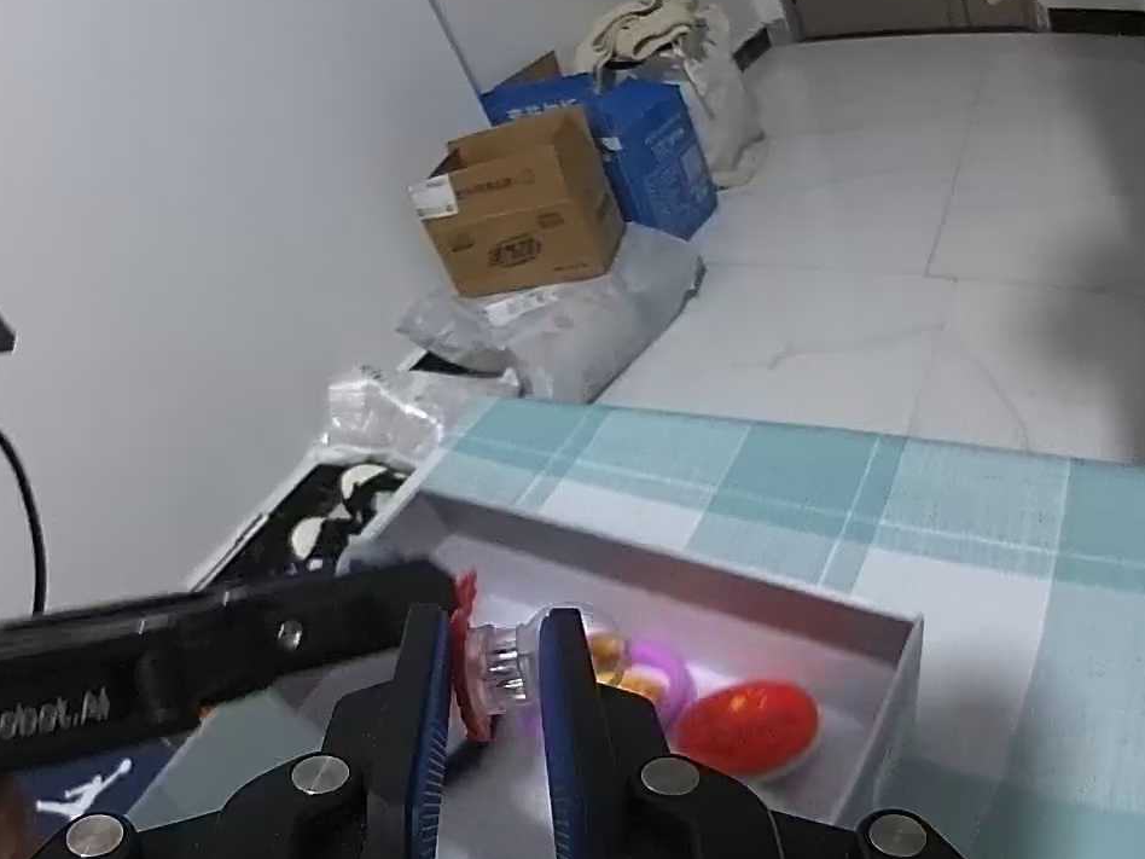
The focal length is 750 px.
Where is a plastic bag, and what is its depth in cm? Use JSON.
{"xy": [568, 341], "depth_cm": 104.3}
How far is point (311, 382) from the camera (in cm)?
112.6
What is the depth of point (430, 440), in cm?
106.2
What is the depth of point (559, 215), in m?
1.054
